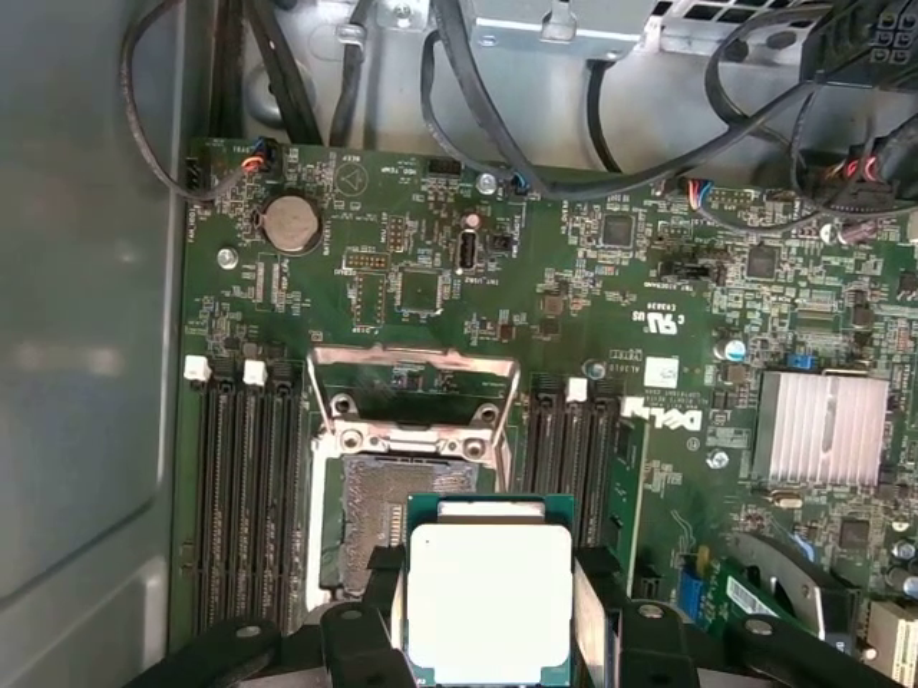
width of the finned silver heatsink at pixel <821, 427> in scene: 47 mm
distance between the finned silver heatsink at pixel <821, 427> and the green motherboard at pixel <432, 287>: 160 mm
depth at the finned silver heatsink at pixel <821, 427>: 217 mm
